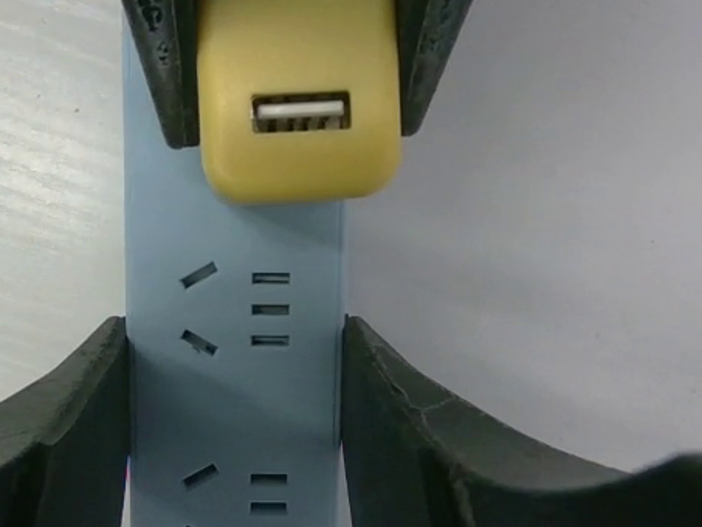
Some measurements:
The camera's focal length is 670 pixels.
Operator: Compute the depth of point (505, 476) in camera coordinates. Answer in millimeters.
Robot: 67 millimeters.
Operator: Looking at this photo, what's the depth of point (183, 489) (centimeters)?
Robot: Close to 13 centimeters.
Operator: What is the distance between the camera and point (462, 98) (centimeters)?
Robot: Roughly 17 centimeters.
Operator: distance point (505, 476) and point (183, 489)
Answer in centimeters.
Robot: Looks like 8 centimeters.
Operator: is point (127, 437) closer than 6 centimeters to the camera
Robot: No
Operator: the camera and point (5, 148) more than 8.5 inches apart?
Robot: No
